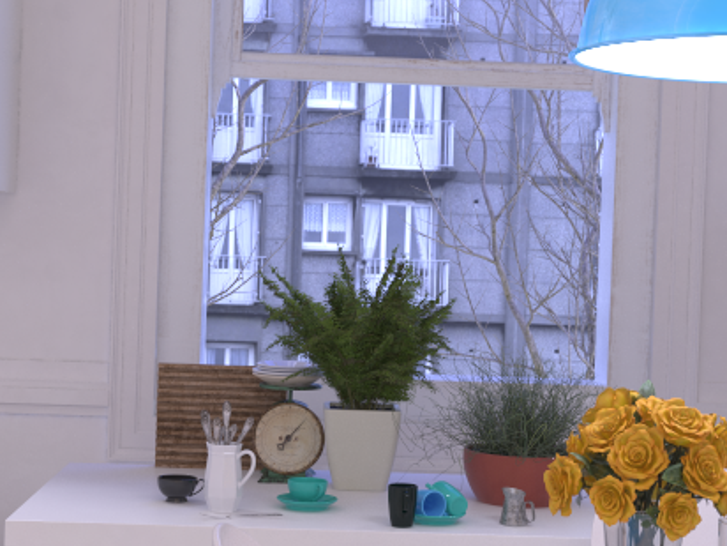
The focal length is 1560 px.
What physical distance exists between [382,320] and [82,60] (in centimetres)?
110

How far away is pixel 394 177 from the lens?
7208 millimetres

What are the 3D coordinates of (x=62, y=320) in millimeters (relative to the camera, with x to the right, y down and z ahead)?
(-741, 117, 3850)

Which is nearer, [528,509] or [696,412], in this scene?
[696,412]

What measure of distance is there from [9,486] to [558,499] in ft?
7.20

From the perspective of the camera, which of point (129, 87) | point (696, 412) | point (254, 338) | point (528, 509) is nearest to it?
point (696, 412)

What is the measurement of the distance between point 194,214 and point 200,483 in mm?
808

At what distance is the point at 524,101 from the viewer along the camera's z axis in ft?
23.7

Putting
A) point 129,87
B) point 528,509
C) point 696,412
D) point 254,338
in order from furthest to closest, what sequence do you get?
1. point 254,338
2. point 129,87
3. point 528,509
4. point 696,412

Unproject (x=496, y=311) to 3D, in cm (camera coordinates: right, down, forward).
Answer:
(62, 18, 724)

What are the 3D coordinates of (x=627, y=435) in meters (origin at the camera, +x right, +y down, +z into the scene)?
(0.33, 0.20, 1.94)

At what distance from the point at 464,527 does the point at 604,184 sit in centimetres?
140

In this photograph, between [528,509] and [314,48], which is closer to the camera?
[528,509]

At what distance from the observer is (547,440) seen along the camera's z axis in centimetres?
325

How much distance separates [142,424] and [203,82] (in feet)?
2.82

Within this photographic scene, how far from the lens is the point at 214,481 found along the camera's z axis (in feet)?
9.81

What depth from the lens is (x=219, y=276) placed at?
7.19 meters

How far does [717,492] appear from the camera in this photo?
1.92 meters

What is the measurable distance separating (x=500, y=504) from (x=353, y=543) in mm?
437

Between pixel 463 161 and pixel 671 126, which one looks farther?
pixel 463 161

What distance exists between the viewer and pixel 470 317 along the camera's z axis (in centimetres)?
723

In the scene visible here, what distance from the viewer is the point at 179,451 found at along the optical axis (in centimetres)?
355

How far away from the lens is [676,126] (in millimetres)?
3881
